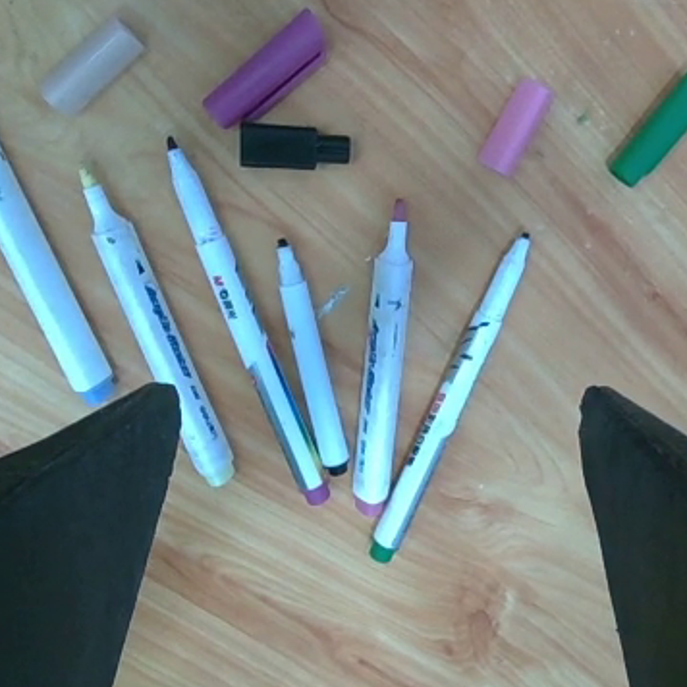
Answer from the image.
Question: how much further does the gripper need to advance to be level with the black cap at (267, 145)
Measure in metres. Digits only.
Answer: 0.101

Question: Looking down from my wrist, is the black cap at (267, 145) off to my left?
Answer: Yes

